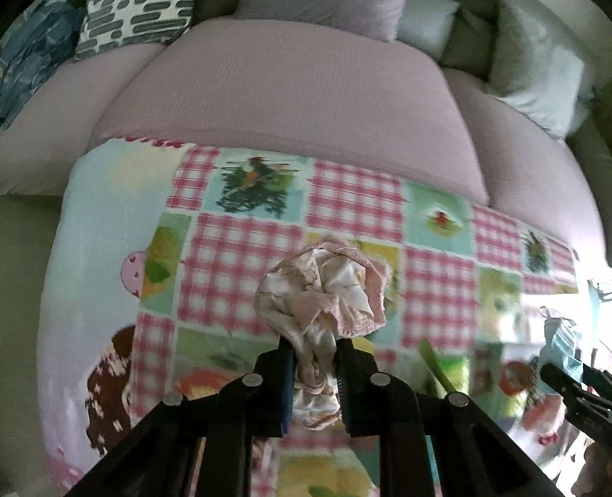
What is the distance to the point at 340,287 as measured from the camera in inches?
4.65

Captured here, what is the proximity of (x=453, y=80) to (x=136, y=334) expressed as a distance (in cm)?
91.7

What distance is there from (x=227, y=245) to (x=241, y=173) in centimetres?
9.3

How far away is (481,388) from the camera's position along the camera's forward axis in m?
0.254

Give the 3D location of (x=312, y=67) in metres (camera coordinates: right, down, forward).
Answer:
(0.010, -0.341, 0.398)

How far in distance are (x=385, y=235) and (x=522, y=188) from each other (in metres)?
0.398

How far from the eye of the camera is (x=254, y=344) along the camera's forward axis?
0.806 ft

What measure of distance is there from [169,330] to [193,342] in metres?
0.030

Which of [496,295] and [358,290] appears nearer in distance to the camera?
[358,290]

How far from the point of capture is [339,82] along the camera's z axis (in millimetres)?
392

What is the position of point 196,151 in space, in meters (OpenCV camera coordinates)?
(-0.146, -0.131, 0.307)

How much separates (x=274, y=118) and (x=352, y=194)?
16.9cm

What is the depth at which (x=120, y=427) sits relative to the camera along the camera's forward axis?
18.4 centimetres

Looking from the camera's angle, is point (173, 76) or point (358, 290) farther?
point (173, 76)

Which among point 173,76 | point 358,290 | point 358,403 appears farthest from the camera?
point 173,76

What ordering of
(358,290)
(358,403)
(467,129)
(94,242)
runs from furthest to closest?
(467,129), (94,242), (358,290), (358,403)

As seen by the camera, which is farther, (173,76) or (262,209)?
(173,76)

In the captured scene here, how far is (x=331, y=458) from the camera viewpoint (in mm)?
212

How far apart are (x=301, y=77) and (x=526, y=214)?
0.511 m

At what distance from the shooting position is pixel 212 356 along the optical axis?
9.31 inches

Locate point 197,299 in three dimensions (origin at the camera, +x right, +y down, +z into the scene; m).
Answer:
(-0.113, 0.052, 0.249)

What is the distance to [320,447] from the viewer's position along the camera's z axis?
0.710 ft

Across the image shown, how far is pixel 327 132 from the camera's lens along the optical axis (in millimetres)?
353
